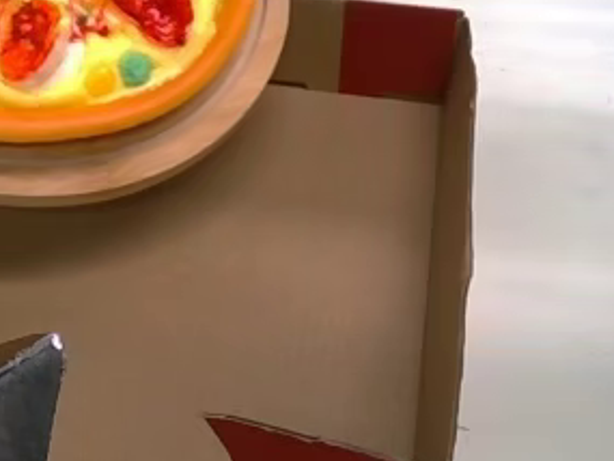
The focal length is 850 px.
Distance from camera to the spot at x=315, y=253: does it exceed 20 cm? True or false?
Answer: true
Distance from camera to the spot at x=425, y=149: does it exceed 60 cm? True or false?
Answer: false
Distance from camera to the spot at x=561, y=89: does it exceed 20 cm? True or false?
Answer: true
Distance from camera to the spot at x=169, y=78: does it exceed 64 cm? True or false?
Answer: false
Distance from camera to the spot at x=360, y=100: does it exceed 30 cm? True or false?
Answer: true
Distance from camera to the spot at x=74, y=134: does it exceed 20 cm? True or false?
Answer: true
